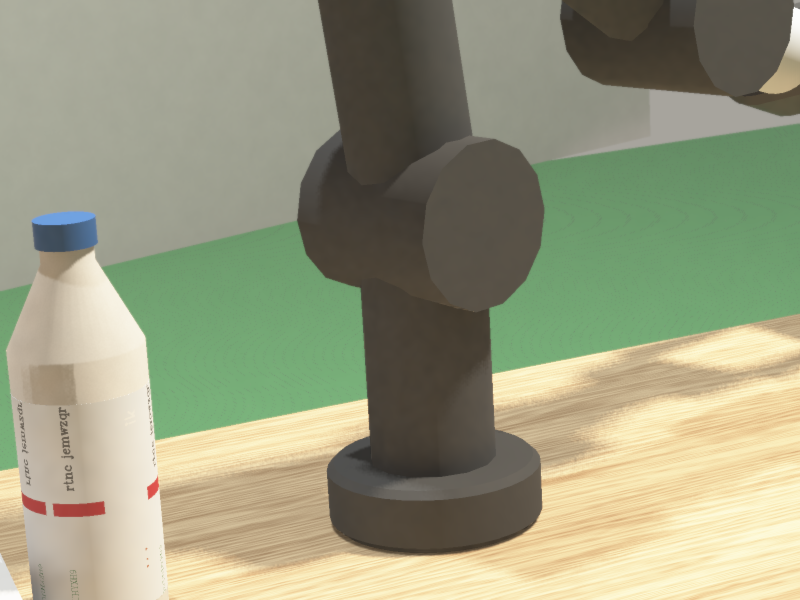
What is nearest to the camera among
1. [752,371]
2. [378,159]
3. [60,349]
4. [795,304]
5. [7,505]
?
[60,349]

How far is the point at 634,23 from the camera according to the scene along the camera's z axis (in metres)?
1.098

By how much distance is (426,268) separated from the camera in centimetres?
100.9

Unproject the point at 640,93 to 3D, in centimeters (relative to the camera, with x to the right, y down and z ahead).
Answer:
(80.2, -68.8, 664.4)

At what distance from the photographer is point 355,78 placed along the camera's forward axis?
1.013 m

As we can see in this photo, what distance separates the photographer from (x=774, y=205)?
5.549m

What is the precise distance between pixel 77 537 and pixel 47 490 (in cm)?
2.7

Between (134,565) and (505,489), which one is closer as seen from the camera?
(134,565)

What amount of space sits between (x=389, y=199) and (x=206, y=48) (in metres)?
4.454

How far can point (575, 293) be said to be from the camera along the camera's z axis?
186.09 inches

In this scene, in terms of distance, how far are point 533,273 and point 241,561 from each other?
390.9 cm

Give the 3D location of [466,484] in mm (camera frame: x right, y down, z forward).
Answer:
(35, 98, 1054)

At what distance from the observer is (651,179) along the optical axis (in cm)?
599.9

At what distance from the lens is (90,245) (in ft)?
3.083

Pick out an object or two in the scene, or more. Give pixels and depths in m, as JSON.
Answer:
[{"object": "bottle", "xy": [84, 428], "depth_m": 0.936}]

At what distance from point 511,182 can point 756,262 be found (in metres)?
3.969

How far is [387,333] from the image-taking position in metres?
1.055

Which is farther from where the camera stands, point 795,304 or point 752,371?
point 795,304
